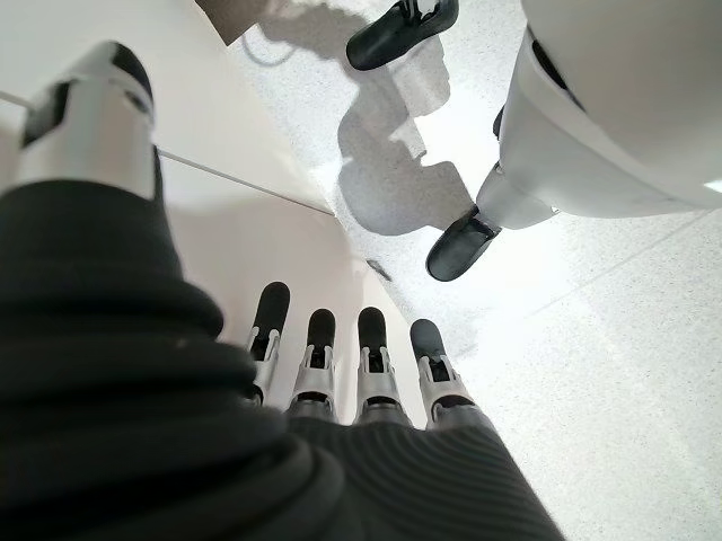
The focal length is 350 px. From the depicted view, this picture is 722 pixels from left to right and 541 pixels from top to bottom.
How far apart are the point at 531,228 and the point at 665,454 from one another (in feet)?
1.209

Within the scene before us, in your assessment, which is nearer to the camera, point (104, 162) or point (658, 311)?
point (104, 162)

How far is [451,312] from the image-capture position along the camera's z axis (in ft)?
1.888

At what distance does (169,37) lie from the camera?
0.324 meters

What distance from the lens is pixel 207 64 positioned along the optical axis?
371mm

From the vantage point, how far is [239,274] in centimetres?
17.5

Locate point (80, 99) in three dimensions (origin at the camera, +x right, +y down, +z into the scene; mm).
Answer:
(-48, -28, 69)

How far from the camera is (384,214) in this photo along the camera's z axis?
1.962 ft

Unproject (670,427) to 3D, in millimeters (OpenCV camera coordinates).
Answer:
(478, 255, 522)

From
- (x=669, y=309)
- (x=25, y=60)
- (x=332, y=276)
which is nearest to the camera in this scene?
(x=25, y=60)

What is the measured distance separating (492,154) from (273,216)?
44.1cm

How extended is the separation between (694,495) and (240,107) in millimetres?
797

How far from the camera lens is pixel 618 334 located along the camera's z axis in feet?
1.769

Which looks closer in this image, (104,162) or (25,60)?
(104,162)

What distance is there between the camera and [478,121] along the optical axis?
1.896ft

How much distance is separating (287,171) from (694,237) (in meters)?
0.588

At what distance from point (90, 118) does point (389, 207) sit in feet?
1.798

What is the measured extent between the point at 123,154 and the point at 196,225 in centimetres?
10.0

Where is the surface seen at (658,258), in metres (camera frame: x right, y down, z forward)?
(0.469, 0.013, 0.533)

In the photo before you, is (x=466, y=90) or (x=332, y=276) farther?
(x=466, y=90)

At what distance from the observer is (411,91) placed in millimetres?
598

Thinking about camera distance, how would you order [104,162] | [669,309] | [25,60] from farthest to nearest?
[669,309] → [25,60] → [104,162]

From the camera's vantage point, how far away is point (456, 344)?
0.572 m
